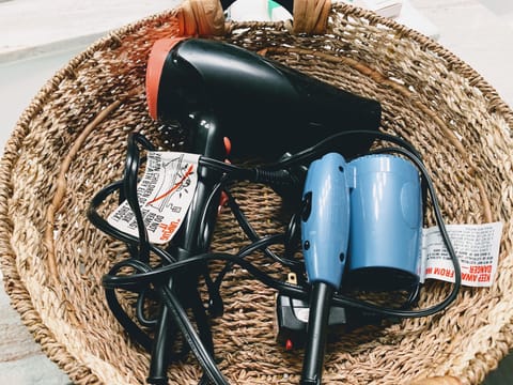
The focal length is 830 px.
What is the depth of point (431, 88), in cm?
81.2
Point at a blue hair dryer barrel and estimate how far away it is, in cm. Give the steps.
Location: (384, 224)
Edges: (383, 290), (385, 155)
Span in pixels = √((385 - 383)² + (290 - 155)²) = 135 px
Physical span ≈ 11.6 cm
Distance = focal length × physical span / span in pixels = 830 × 11.6 / 135 = 71.3 cm
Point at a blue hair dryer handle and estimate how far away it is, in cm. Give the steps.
Location: (326, 219)
Edges: (325, 282), (329, 153)
Span in pixels = √((329 - 325)² + (282 - 153)²) = 129 px
Physical span ≈ 11.0 cm
Distance = focal length × physical span / span in pixels = 830 × 11.0 / 129 = 70.8 cm
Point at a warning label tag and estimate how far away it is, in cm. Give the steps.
Location: (160, 196)
Edges: (135, 235), (187, 153)
Span in pixels = √((187 - 135)² + (235 - 153)²) = 97 px
Physical span ≈ 8.8 cm
Distance = focal length × physical span / span in pixels = 830 × 8.8 / 97 = 75.3 cm
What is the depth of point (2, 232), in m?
0.678
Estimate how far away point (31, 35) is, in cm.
99.0
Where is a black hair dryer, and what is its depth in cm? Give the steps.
Location: (251, 97)
Edges: (146, 70), (377, 127)
Span in pixels = √((377 - 146)² + (127 - 70)²) = 238 px
Physical span ≈ 22.3 cm
Distance = focal length × physical span / span in pixels = 830 × 22.3 / 238 = 77.8 cm
